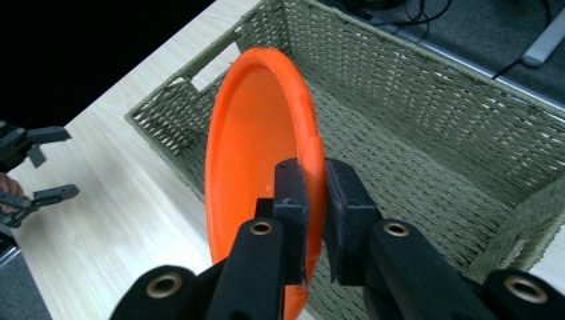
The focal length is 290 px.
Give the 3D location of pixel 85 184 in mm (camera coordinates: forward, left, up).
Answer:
(459, 313, -40)

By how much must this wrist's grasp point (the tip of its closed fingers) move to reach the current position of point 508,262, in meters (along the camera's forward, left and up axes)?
(0.133, -0.184, -0.081)

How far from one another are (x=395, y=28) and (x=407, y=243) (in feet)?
5.437

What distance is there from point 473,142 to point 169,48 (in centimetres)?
52.9

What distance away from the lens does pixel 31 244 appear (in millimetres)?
431

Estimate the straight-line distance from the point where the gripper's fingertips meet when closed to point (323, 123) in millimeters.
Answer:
310

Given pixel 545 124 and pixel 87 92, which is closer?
pixel 545 124

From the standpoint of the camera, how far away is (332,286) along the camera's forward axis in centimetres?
32.1

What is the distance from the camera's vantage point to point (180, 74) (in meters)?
0.352

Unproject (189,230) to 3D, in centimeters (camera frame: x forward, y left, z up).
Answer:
(38.9, 12.4, -9.4)

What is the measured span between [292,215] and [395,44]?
0.298m

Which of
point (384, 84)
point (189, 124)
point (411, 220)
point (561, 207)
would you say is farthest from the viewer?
point (189, 124)

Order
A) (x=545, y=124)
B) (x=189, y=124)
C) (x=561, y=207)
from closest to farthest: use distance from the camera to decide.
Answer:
(x=561, y=207) < (x=545, y=124) < (x=189, y=124)

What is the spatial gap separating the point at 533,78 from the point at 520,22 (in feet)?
1.076

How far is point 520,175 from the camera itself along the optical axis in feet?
1.037

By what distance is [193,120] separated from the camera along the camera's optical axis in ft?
1.365

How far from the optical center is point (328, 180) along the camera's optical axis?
0.089 metres

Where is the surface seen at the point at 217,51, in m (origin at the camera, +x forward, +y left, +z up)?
(0.370, 0.082, 0.139)

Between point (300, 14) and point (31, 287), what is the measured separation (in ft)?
4.901

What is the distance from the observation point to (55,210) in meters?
0.450

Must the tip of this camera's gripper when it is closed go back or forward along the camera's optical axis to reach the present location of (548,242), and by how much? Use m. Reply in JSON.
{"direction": "forward", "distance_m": 0.095}

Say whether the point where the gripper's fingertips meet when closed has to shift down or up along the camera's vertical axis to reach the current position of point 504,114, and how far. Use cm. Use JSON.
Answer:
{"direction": "up", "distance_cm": 5.1}

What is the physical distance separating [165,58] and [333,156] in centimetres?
38.0

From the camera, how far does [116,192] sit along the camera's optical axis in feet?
1.445

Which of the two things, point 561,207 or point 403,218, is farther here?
point 403,218

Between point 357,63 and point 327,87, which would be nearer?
point 357,63

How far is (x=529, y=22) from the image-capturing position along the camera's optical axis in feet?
4.324
